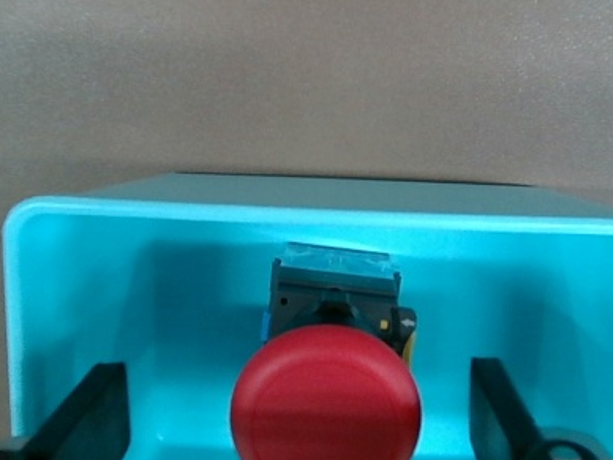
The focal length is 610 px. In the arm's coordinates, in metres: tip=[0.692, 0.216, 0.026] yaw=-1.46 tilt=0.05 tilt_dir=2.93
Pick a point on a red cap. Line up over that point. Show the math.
Red cap: pixel (324, 419)
Spot straight below the gripper: (301, 377)
Error right in the image ≈ 0.009 m
Error up in the image ≈ 0.016 m, after correcting for the viewing angle (in raw pixels, the point is below the landing spot)
Image right, in the arm's axes = (cos(yaw), sin(yaw)) = (cos(-1.46), sin(-1.46)) = (0.111, -0.994)
Image up, in the arm's axes = (-sin(yaw), cos(yaw)) = (0.994, 0.111)
Move = error right × image right + error up × image up = 0.009 × (0.111, -0.994) + 0.016 × (0.994, 0.111) = (0.017, -0.007) m
Goal = tip + move = (0.692, 0.216) + (0.017, -0.007) = (0.709, 0.209) m
Distance to move = √(0.017² + (-0.007)²) = 0.018 m
Lined up already (within 0.02 m)? 0.018 < 0.02, so yes
